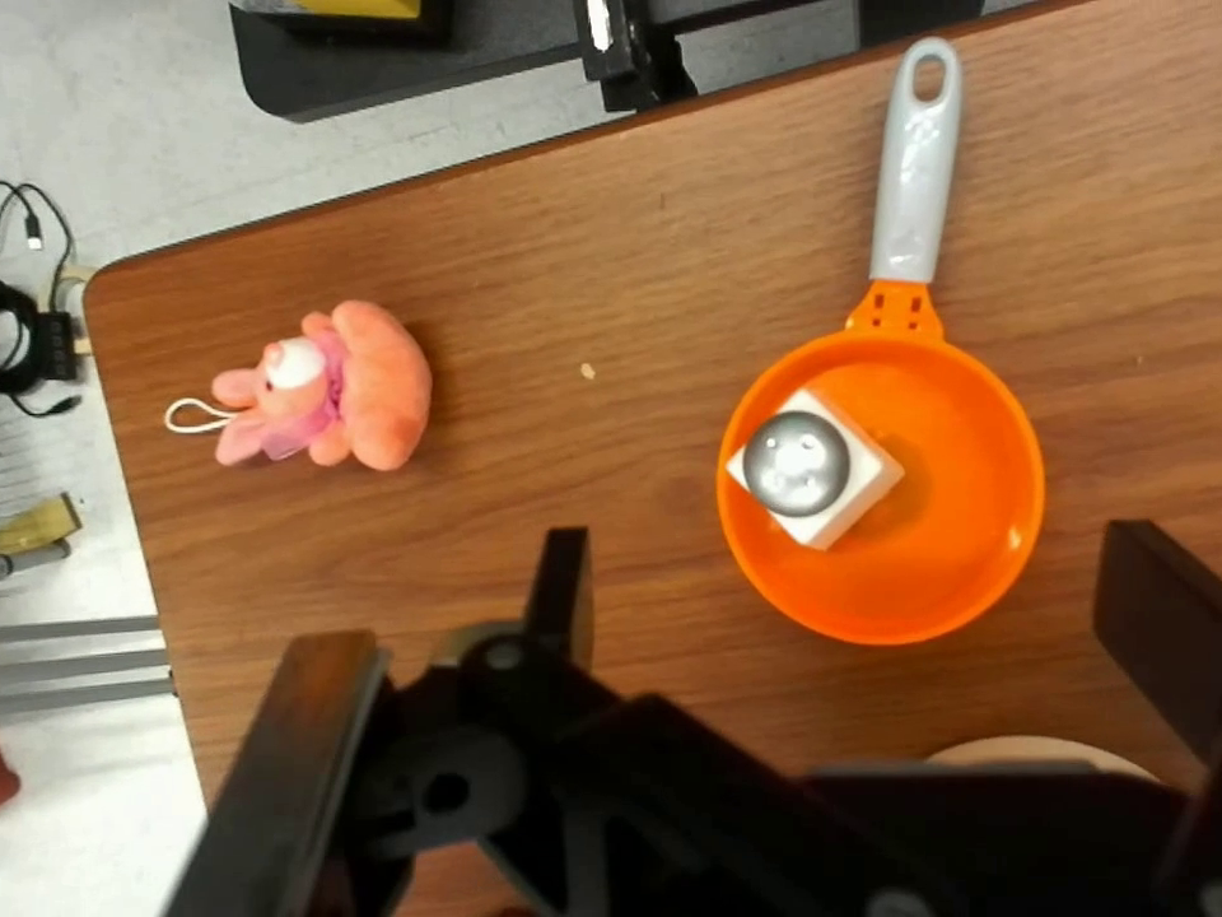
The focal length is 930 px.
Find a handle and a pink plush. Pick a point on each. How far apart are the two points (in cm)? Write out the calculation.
Handle: at (920, 122), depth ~ 24.9 cm
Pink plush: at (332, 396), depth ~ 30.2 cm
Difference in the image plane ~ 18.9 cm
Depth difference = 30.2 - 24.9 = 5.3 cm
Straight-line distance = sqrt(difference in the image plane**2 + depth difference**2) = sqrt(18.9**2 + 5.3**2) = 19.6 cm
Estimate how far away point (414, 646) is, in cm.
33.3
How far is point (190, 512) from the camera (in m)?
0.35
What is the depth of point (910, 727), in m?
0.30
